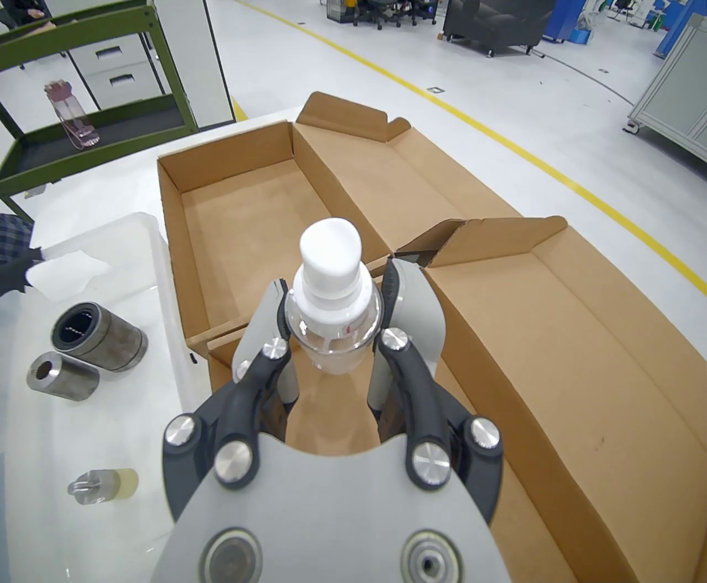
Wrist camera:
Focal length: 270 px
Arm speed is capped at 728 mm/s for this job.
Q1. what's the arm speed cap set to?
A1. 728 mm/s

Q2. Out of the spot at column 490, row 57 and the spot near column 102, row 485, which is closer in?
A2. spot near column 102, row 485

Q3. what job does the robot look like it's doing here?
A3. It looks like it's moving items between a white tray and a cardboard box.

Q4. Depth check: is the spot at column 127, row 32 in front of the spot at column 267, row 560 from the camera's point of view? Reply YES or NO.
A4. NO

Q5. Which one is farther, camera-wise: the spot at column 283, row 64 or the spot at column 614, row 199?
A5. spot at column 283, row 64

Q6. Can you tell me whether the spot at column 333, row 340 or the spot at column 580, row 75 is closer to the camera?
A6. spot at column 333, row 340

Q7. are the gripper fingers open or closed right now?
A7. Partly closed, gripping something

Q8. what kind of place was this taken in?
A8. It looks like a lab or workshop with a pale floor marked by a yellow line.

